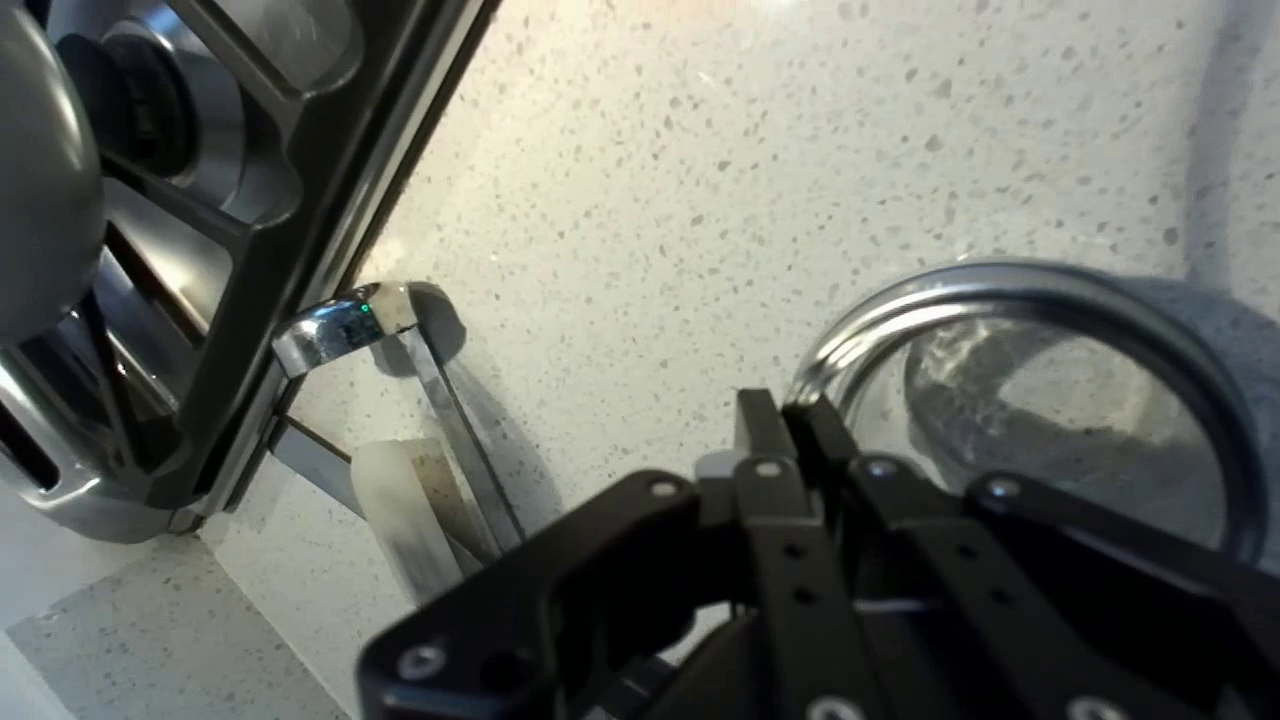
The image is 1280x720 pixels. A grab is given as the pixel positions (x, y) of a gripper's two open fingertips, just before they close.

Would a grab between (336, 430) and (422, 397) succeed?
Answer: No

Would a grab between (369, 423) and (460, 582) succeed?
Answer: Yes

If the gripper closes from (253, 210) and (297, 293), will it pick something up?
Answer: No

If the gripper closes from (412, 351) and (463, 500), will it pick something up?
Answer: No

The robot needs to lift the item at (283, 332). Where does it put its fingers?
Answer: [[340, 267], [389, 367]]

